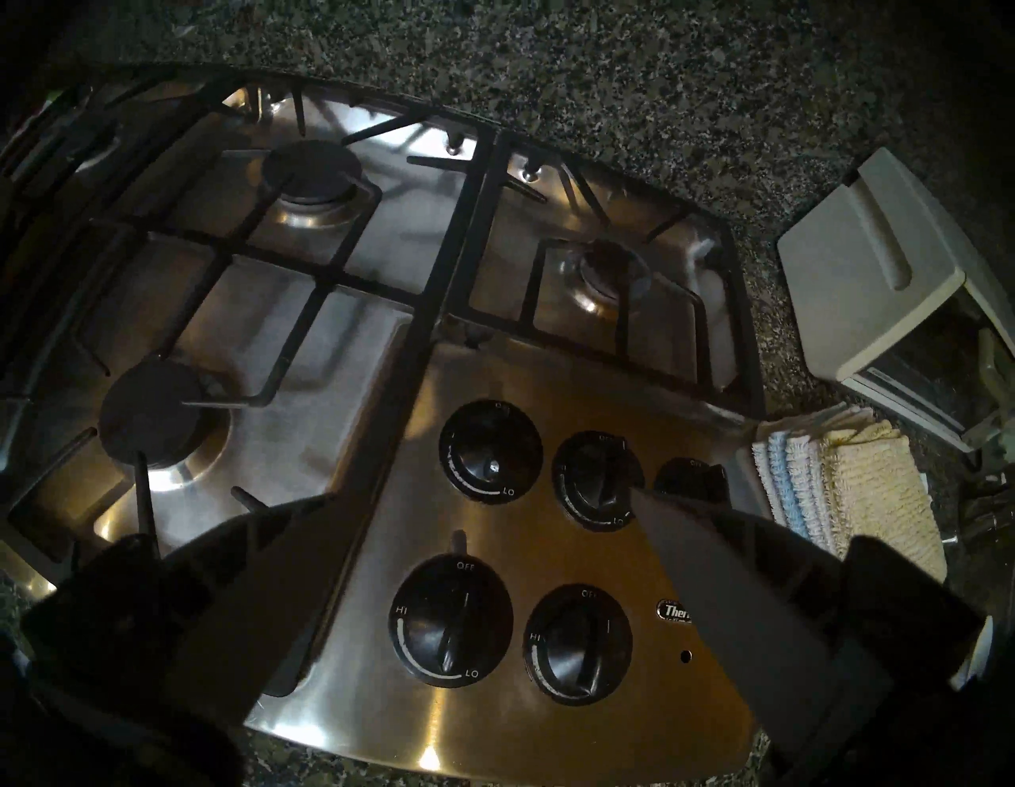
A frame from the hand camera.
(1) The black stove knob at (491, 446) is how far from the camera?
Solution: Roughly 237 millimetres.
(2) The black stove knob at (491, 446) less wide than 45 millimetres?
Solution: nope
